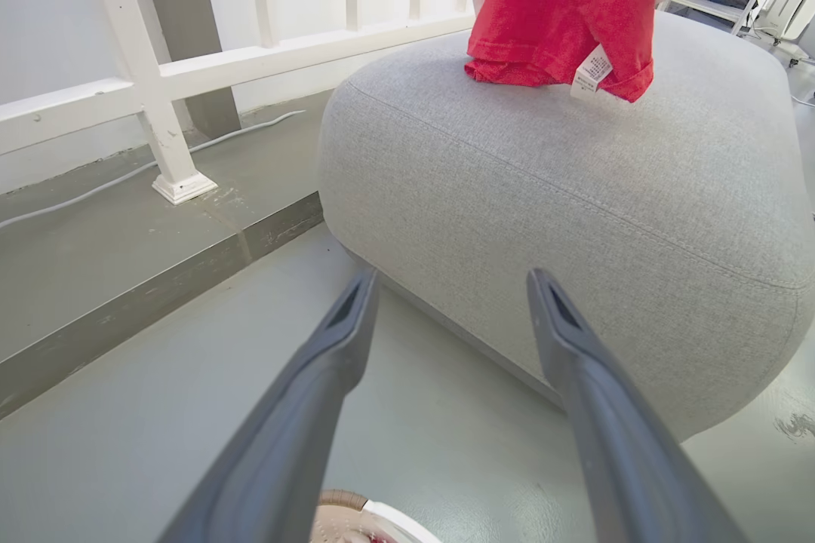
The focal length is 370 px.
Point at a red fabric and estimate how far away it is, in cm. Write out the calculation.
Position in the image: (536, 36)
Edge pixels: (468, 46), (650, 51)
Size in the image = sqrt((650 - 468)^2 + (51 - 46)^2) = 182 px
Actual size ≈ 16.3 cm
Distance = focal length * actual size / size in the image = 370 * 16.3 / 182 = 33.1 cm
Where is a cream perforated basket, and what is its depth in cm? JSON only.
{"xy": [355, 519], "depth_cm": 28.6}
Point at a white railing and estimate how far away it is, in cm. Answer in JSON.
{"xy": [44, 123], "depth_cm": 40.7}
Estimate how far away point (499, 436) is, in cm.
47.7
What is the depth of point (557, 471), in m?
0.457
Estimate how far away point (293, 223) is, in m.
0.648
